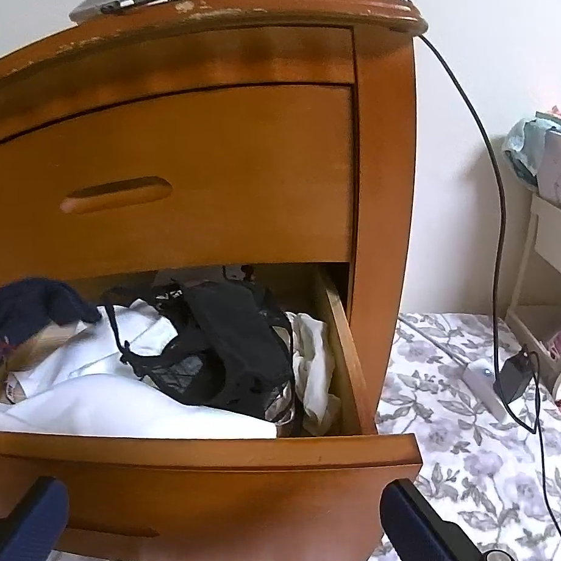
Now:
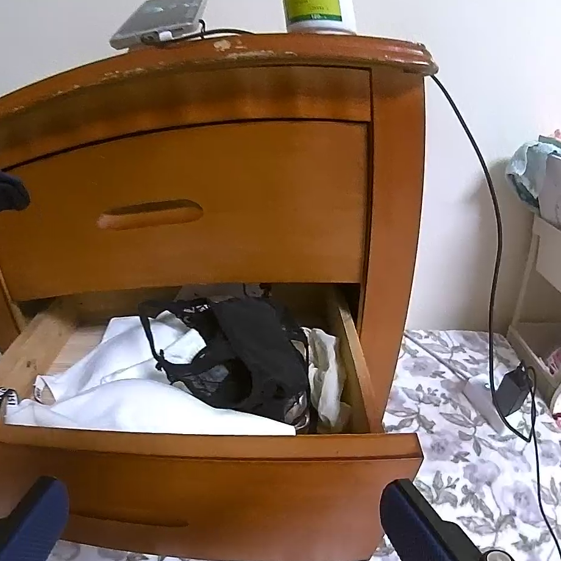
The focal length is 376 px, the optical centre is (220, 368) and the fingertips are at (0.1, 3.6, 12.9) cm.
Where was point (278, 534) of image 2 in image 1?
[267, 540]
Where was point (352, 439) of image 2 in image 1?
[343, 441]
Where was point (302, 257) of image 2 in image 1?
[283, 235]
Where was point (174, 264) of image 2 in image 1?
[144, 248]
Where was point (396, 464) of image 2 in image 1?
[391, 470]
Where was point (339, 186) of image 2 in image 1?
[322, 156]
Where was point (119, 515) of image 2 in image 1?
[94, 523]
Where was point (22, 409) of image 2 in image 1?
out of view
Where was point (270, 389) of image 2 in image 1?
[247, 382]
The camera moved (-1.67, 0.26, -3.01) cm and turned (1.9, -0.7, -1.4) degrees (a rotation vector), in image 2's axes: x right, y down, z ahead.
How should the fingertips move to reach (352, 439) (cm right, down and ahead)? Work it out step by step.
Match in image 1: (343, 441)
Lens distortion: small
Without the rotation = (343, 441) rotated by (-1.9, 0.7, 1.4) degrees = (347, 457)
Parallax in y = 457 - 439 = 18 px
Pixels from centre = 457 - 368 = 89 px
Depth = (focal length · move down - pixels from centre · move ahead) / parallax = (376 · 0.26 - 89 · (-3.01)) / 18 = (97.76 - (-267.89)) / 18 = 365.65 / 18 = 20.3 cm
Right of the camera ≈ 7.5 cm
Down from the camera ≈ 4.1 cm
From the fingertips = (right, down, depth) - fingertips = (7.5, 4.1, 20.3) - (0.1, 3.6, 12.9) = (7.4, 0.5, 7.4) cm
If I closed now, would that point be between the fingertips? no
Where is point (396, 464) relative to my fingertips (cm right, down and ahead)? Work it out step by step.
Match in image 1: (391, 470)
Lens distortion: large, but it mostly cancels out here
Without the rotation = (391, 470) rotated by (-1.9, 0.7, 1.4) degrees = (396, 488)
Parallax in y = 488 - 464 = 24 px
Pixels from centre = 488 - 368 = 120 px
Depth = (focal length · move down - pixels from centre · move ahead) / parallax = (376 · 0.26 - 120 · (-3.01)) / 24 = (97.76 - (-361.2)) / 24 = 458.96 / 24 = 19.1 cm
Right of the camera ≈ 10.0 cm
Down from the camera ≈ 5.5 cm
From the fingertips = (right, down, depth) - fingertips = (10.0, 5.5, 19.1) - (0.1, 3.6, 12.9) = (9.9, 1.9, 6.2) cm
If I closed now, would that point be between the fingertips? no
